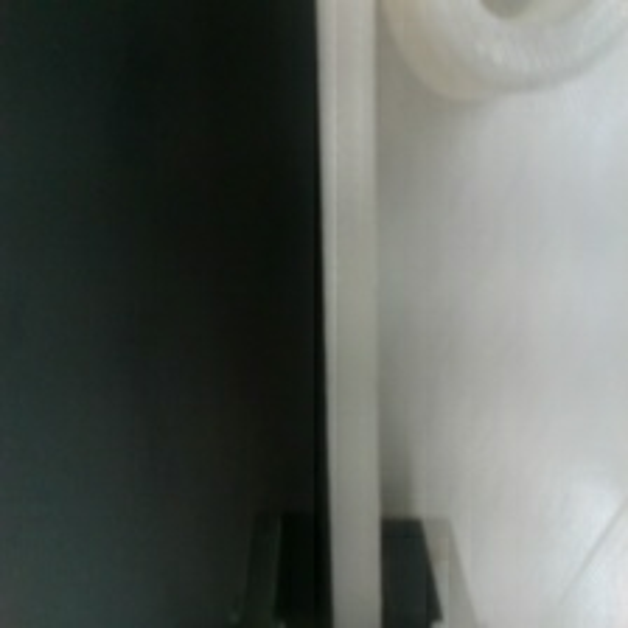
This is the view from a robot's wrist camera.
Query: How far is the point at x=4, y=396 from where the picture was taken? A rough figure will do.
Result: Roughly 10 centimetres from the viewpoint.
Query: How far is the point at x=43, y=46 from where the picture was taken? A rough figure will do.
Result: Roughly 9 centimetres from the viewpoint.
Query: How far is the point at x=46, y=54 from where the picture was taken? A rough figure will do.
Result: Roughly 9 centimetres from the viewpoint.
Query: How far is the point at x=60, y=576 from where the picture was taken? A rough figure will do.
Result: Roughly 10 centimetres from the viewpoint.
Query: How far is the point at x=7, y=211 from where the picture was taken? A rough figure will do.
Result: Roughly 9 centimetres from the viewpoint.
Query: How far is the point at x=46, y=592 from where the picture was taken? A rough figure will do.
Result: Roughly 11 centimetres from the viewpoint.
